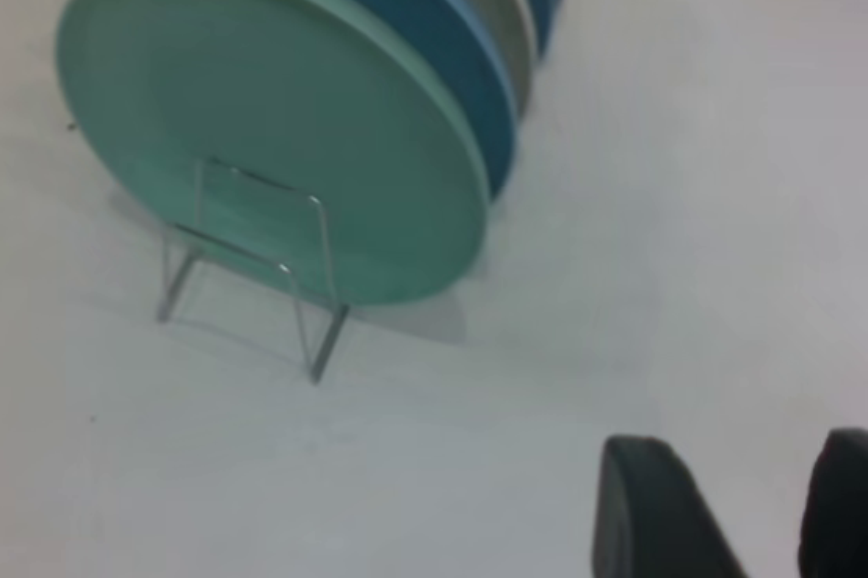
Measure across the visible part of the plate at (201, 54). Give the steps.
Physical size: about 18.7 cm
Edges: (62, 20), (486, 210)
Size in the image = sqrt((486 - 62)^2 + (210 - 20)^2) = 465 px
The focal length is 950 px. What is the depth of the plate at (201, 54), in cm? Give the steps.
Distance from the camera = focal length * physical size / size in the image = 950 * 18.7 / 465 = 38.2 cm
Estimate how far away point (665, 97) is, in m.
0.573
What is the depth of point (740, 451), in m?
0.473
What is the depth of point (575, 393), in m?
0.481
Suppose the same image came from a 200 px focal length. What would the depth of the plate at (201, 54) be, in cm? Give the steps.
Distance from the camera = focal length * physical size / size in the image = 200 * 18.7 / 465 = 8.0 cm
